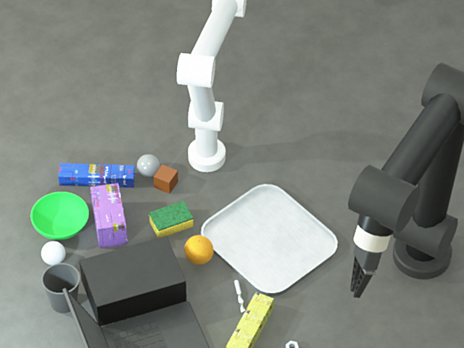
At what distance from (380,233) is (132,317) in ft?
2.29

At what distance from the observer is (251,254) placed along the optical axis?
4303 mm

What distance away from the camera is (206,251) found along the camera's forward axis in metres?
4.25

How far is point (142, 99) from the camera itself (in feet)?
15.19

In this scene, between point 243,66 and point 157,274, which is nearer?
point 157,274

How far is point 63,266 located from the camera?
4.18 m

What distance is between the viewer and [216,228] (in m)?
4.36

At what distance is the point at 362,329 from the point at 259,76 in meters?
0.83

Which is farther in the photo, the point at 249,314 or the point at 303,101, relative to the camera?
the point at 303,101

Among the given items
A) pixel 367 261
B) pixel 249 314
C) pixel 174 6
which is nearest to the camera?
pixel 367 261

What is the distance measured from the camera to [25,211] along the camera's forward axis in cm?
439.5

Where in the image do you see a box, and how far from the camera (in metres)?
(133, 280), 4.157 metres

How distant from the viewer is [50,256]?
424.9 cm

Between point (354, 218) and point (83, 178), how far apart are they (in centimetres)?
67.4

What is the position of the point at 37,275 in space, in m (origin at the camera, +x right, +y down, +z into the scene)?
(-0.464, 0.241, 4.270)

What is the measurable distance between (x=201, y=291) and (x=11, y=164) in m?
0.62

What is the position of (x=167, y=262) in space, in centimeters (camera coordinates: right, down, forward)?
(-15.0, 20.8, 419.0)

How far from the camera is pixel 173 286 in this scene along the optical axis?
4.16 m
